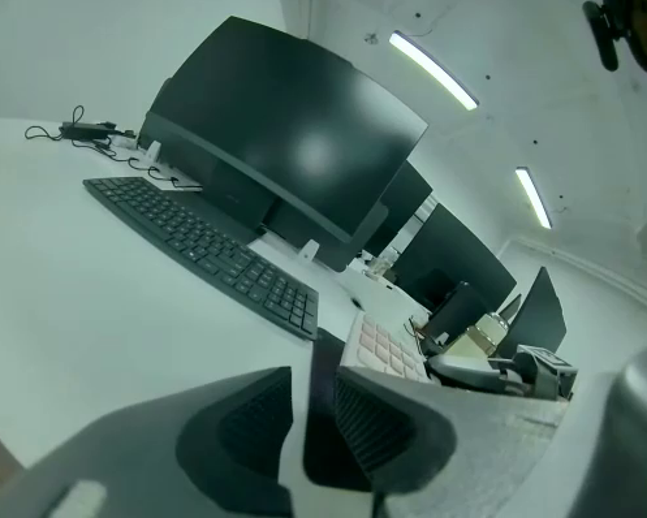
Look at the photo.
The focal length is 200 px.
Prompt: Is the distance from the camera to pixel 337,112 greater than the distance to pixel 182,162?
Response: no

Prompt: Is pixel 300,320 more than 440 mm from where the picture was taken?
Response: no

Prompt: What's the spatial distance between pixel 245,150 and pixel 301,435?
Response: Estimated: 420 mm.

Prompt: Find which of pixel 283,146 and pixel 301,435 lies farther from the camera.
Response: Pixel 283,146 sits farther back.

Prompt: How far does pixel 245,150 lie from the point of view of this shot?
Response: About 325 mm from the camera.

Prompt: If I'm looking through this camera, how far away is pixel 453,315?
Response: Somewhere near 640 mm.

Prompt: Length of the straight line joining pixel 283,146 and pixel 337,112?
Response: Best guess: 125 mm.

